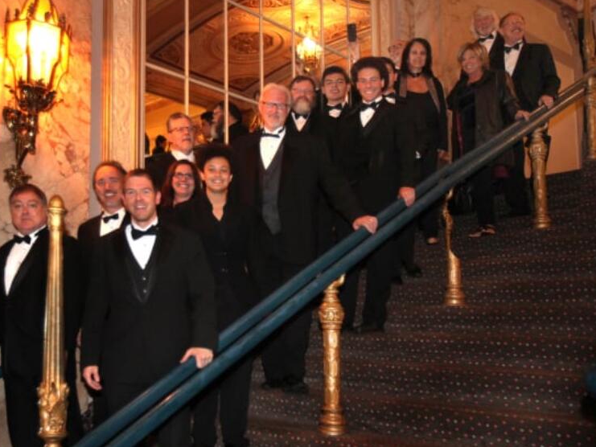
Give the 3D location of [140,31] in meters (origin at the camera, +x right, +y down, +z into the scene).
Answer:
(-1.10, -1.34, 5.38)

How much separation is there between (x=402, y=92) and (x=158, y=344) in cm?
341

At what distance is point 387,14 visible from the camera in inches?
332

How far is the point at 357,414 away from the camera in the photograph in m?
3.53

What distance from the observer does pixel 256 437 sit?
348 cm

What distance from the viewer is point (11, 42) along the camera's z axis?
4.53 m

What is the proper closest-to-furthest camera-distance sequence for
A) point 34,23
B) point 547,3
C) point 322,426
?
1. point 322,426
2. point 34,23
3. point 547,3

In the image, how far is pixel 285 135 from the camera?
13.2 feet

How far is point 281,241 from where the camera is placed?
393 cm

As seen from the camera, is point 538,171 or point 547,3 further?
point 547,3

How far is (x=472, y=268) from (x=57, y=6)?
10.1ft

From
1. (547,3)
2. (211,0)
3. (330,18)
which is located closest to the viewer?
(211,0)

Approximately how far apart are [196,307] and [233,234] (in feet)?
2.56

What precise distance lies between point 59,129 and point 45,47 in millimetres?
519

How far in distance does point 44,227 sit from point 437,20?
602cm

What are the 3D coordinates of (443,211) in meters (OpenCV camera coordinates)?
(0.84, -0.07, 4.56)

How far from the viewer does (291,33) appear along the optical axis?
7178 millimetres

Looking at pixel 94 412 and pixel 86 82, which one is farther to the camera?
pixel 86 82

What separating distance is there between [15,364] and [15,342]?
0.10 metres

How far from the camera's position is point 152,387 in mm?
2444

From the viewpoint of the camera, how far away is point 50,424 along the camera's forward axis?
86.5 inches

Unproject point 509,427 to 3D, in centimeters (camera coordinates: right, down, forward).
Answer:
(82, 79, 304)

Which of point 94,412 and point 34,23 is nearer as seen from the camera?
point 94,412
